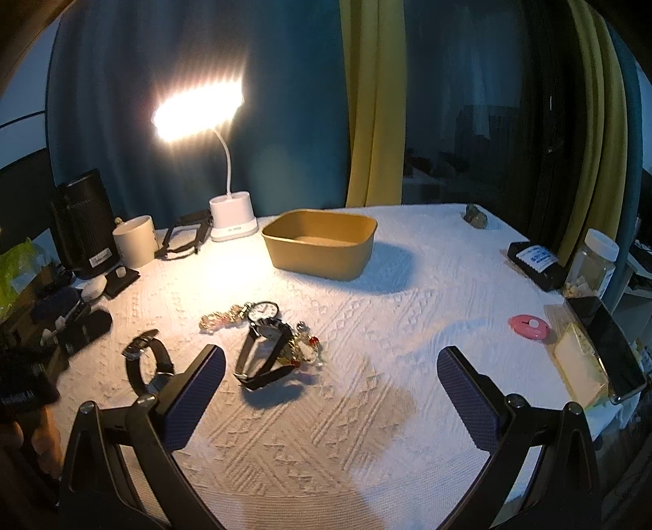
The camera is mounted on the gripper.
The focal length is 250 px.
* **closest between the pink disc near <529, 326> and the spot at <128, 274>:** The pink disc near <529, 326>
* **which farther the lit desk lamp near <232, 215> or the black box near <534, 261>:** The lit desk lamp
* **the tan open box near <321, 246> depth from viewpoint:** 31.6 cm
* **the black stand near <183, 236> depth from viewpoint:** 52.0 cm
